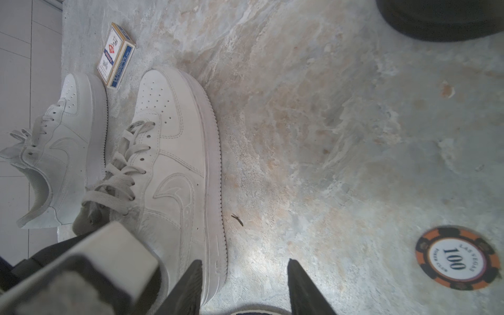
If the image were flipped vertically, which would be further left, the poker chip at column 450, row 256 or the shoe at column 58, row 154?
[1] the poker chip
[2] the shoe
Answer: 2
Rejecting the object shown higher in the frame, which of the shoe at column 58, row 154 or the poker chip at column 450, row 256 would be chosen?
[1] the shoe
[2] the poker chip
Answer: 2
If this were one lens of a stereo pair, which would show the larger disparity between left and right images: the shoe at column 58, row 154 or the poker chip at column 450, row 256?
[1] the shoe
[2] the poker chip
Answer: 2
A graduated filter darkens the photo progressively toward its top edge. Which of the poker chip at column 450, row 256 or the shoe at column 58, row 154 gets darkened more?
[1] the poker chip
[2] the shoe
Answer: 2
Panning which way, right or left, would bring the poker chip at column 450, row 256 through the centre of the view before it exits?
[1] right
[2] left
Answer: 1
Of the two sideways gaps around the shoe at column 58, row 154, is the gap to the left border the larger one?
[1] no
[2] yes
Answer: 1
